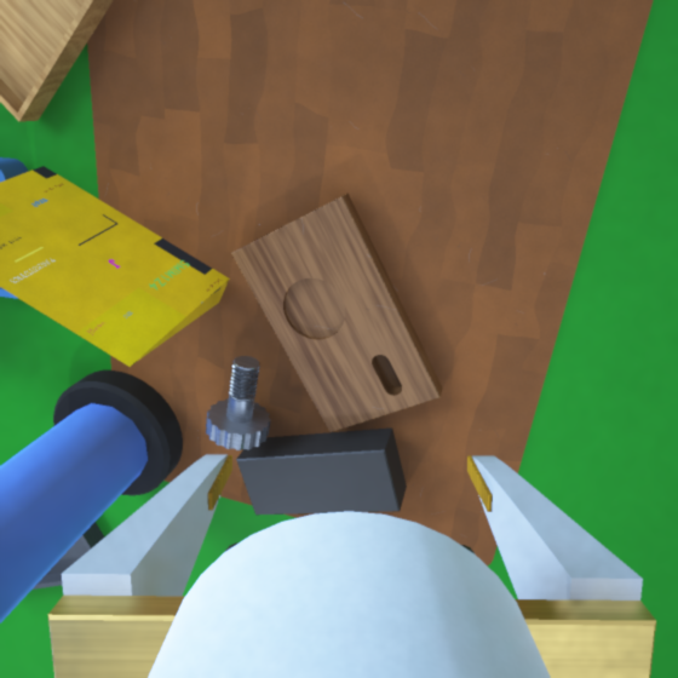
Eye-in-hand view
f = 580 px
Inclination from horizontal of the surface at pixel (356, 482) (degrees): 0
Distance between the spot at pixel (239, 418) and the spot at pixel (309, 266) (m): 0.102
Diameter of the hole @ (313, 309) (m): 0.036
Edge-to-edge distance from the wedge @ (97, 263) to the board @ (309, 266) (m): 0.016
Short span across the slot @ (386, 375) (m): 0.010
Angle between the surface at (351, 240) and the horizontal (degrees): 0
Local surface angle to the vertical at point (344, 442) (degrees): 0
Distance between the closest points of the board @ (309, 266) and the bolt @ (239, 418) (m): 0.017
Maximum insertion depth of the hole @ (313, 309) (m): 0.003
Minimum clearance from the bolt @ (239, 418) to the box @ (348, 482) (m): 0.008
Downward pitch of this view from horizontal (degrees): 62
